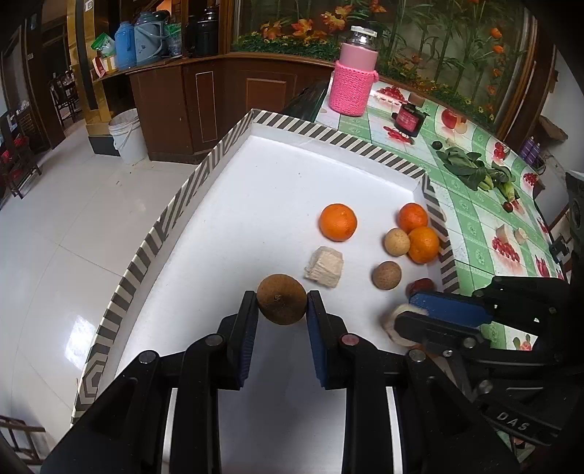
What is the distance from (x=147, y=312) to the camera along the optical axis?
0.399 feet

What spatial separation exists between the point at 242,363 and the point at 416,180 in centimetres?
27.0

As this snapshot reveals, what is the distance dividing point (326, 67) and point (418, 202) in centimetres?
107.6

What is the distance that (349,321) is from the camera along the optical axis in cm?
14.5

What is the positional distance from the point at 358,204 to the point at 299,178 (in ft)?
0.21

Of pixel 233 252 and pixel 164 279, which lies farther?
pixel 233 252

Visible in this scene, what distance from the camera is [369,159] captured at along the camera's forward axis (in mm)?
235

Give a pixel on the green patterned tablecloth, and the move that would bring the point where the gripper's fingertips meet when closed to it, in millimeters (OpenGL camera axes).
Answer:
(471,226), offset (269, 52, -104)

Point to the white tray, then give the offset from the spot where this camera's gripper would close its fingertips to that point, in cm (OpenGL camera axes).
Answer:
(277, 175), offset (-0.4, 9.8, -8.5)

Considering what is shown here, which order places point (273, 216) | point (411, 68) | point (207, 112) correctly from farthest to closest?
point (207, 112) → point (411, 68) → point (273, 216)

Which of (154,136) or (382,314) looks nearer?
(382,314)

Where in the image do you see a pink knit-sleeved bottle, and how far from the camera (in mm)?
[353, 87], 324 mm

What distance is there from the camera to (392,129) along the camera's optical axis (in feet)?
1.23

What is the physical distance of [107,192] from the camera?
3.959 feet

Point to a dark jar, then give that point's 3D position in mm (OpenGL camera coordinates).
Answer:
(408, 119), at (253, 238, -348)

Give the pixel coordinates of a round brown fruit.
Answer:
(281, 298)

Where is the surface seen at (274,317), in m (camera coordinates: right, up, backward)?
(-0.003, -0.039, -0.107)

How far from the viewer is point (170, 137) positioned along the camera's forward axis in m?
1.24

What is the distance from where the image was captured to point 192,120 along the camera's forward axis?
3.820ft

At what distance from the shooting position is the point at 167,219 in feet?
0.43

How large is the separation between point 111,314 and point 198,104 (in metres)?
1.37

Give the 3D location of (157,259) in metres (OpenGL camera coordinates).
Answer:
(-0.080, -0.013, -0.130)

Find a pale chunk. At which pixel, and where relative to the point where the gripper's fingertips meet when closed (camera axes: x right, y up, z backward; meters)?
(324,267), offset (0.028, 0.017, -0.012)
